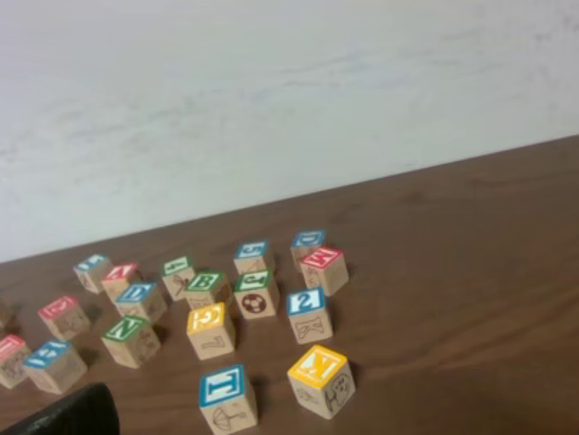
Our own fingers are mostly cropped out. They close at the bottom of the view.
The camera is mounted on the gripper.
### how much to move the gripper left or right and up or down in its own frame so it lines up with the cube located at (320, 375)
0.015 m left, 0.121 m down

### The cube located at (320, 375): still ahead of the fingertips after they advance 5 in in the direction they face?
yep

